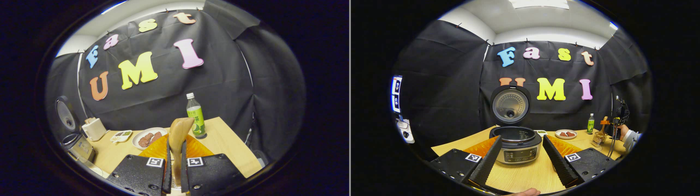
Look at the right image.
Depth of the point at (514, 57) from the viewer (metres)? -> 1.076 m.
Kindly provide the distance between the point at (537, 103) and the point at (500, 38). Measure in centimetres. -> 208.9 cm.
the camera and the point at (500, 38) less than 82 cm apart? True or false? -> False.
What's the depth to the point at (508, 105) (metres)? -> 0.468 m.
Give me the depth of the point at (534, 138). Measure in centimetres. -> 31.8 cm.
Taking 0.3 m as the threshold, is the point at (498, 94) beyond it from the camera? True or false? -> True.
